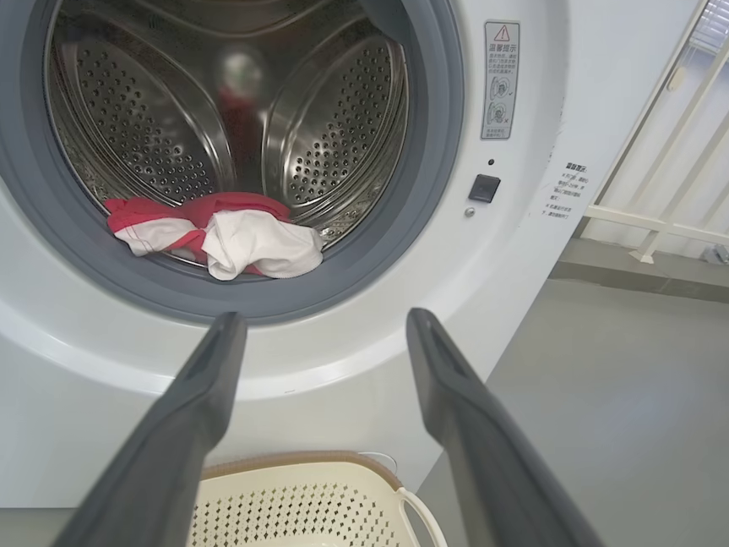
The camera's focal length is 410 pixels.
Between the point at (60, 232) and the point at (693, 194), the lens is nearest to the point at (60, 232).
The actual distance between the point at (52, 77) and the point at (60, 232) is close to 0.111 m.
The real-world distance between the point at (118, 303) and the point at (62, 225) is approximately 0.079 m.
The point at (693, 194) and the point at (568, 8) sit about 1.687 m from each other.
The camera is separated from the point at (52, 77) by 0.272 m.
